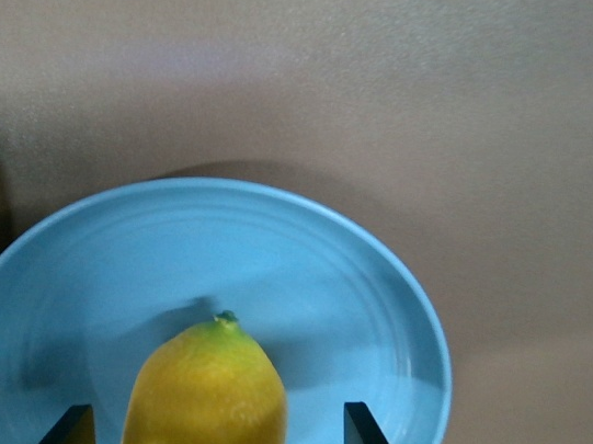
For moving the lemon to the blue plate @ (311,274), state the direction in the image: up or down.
up

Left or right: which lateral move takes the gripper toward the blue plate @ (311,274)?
right

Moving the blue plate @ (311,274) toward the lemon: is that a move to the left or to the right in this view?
left

